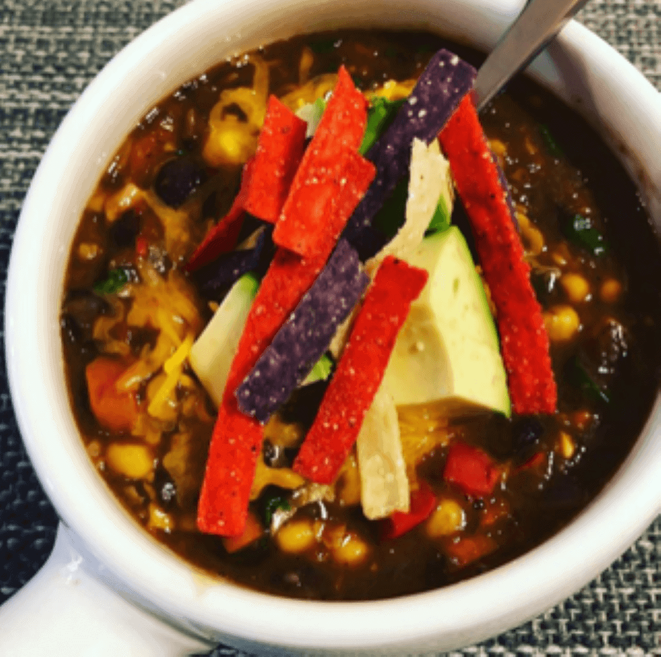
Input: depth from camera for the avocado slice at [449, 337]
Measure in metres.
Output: It's roughly 0.214 m from the lens.
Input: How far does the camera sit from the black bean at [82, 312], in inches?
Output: 8.8 in from the camera.
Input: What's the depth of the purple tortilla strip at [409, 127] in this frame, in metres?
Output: 0.216 m or so.
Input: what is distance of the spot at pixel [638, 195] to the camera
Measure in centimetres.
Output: Its depth is about 23.6 cm.
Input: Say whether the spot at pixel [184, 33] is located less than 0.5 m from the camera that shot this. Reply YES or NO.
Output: YES.
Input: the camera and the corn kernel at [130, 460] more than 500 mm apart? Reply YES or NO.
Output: NO.
